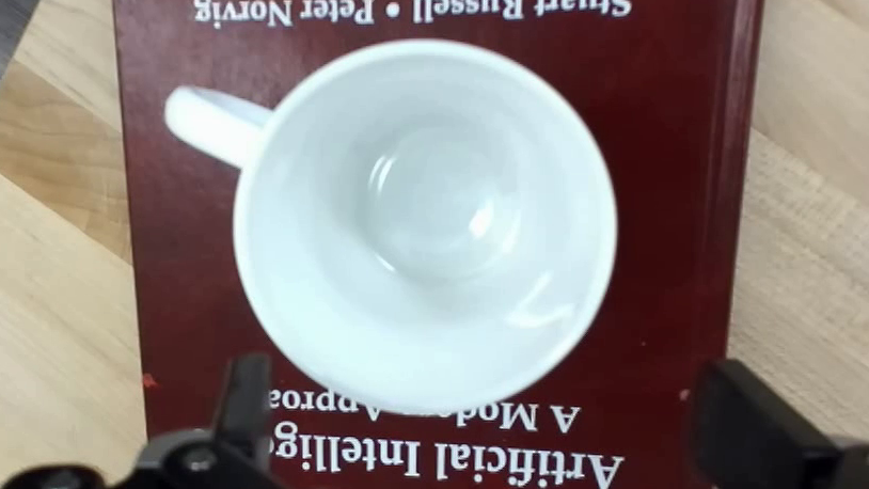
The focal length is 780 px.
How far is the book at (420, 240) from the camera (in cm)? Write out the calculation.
Actual size ≈ 19.3 cm
Endpoints: (132, 240), (735, 240)
Apparent size = 735 − 132 = 603 px
Depth = focal length × actual size / apparent size = 780 × 19.3 / 603 = 25.0 cm
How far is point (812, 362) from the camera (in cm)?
27.5
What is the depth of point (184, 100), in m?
0.25
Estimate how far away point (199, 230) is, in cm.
26.4
